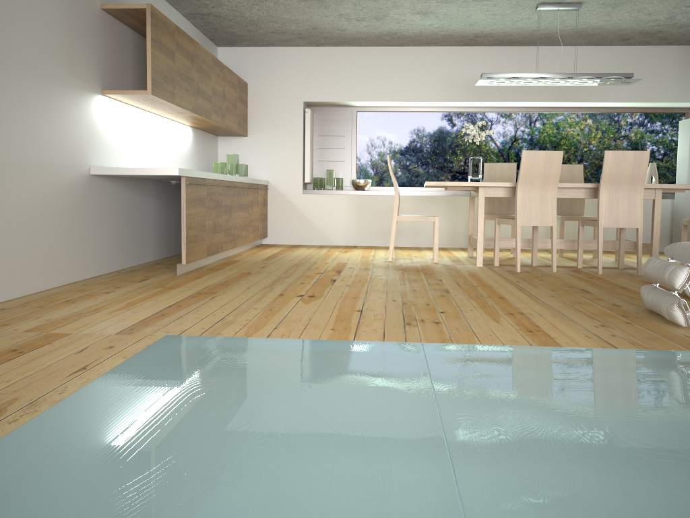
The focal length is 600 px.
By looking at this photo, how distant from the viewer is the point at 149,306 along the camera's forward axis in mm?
3258

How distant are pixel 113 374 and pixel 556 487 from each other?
1445mm

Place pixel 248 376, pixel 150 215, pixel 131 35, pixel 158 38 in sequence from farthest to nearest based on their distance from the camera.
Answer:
pixel 150 215
pixel 131 35
pixel 158 38
pixel 248 376

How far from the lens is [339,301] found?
3509mm

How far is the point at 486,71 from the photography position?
23.8ft

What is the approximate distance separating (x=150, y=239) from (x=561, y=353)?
4054 millimetres

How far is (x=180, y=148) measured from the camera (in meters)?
6.16

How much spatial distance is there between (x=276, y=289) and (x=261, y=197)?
3.38 metres

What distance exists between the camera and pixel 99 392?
72.1 inches

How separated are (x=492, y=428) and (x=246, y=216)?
511cm

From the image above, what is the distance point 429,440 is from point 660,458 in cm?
54

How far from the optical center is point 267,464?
1.36 meters

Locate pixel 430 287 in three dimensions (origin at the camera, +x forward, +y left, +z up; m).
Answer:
(4.09, -0.58, -0.32)

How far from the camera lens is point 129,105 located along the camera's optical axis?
4929 mm

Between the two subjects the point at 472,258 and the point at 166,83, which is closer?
the point at 166,83

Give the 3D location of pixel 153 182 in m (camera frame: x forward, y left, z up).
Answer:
(5.47, 1.76, 0.54)

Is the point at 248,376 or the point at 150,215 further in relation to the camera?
the point at 150,215

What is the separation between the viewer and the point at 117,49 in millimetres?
4700

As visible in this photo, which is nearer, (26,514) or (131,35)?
(26,514)

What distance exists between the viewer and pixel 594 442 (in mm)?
1512

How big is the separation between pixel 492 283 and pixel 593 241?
1.92 metres

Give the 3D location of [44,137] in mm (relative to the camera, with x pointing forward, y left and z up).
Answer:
(3720, 1874, 646)

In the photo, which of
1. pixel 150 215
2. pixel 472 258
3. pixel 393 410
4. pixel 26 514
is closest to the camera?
pixel 26 514
